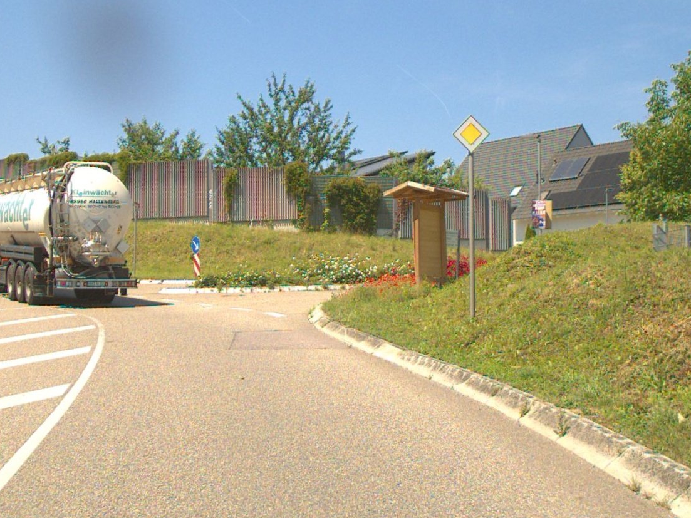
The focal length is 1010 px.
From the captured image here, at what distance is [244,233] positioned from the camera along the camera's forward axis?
5117cm

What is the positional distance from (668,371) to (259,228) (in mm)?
43638

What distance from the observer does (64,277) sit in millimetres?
26723

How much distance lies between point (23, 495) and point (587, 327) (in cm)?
744

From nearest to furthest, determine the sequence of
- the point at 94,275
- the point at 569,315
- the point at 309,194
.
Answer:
the point at 569,315
the point at 94,275
the point at 309,194

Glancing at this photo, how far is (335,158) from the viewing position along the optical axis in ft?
190

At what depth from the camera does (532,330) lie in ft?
41.6

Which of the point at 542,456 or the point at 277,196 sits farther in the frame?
the point at 277,196

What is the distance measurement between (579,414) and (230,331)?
1094 centimetres

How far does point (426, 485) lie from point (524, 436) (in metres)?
1.95

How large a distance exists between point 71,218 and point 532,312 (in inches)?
648

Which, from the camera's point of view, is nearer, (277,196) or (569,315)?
(569,315)

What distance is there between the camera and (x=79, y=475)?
6.93 metres

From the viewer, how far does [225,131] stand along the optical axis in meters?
57.2

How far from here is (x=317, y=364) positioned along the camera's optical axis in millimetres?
13417

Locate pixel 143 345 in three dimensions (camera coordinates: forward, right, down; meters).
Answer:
(16.26, -3.28, 1.34)

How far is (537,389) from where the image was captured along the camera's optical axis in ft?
32.0

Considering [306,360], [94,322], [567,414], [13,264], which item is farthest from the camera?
[13,264]

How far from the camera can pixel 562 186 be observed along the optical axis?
71.0 metres

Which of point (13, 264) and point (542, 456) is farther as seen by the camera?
point (13, 264)

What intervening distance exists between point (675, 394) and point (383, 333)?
7.74m

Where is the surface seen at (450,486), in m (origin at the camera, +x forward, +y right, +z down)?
(6.58, 0.67, 1.40)

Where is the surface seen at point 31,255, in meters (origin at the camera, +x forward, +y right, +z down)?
(29.16, -9.19, -0.11)
